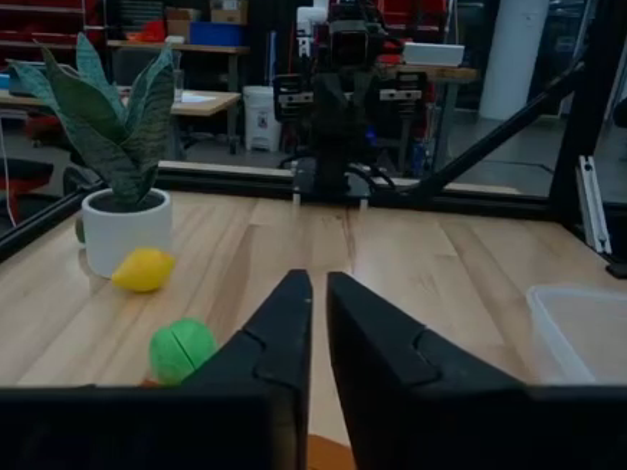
<question>In image coordinates where y increases downward, which object has the bigger y value: the spiky potted plant or the yellow lemon?</question>
<answer>the yellow lemon</answer>
<question>If your eyes travel down the frame, which of the green fruit located at <181, 347> or the yellow lemon is the final one they meet?</question>
<answer>the green fruit</answer>
<question>To drag the spiky potted plant toward the middle of the image, which side of it do you hold, left or right?</question>
<answer>right</answer>
<question>For a loop over y counting up from 0 in top-left-origin pixel coordinates, which is reached first, the spiky potted plant or the green fruit located at <181, 347>?</question>
<answer>the spiky potted plant</answer>
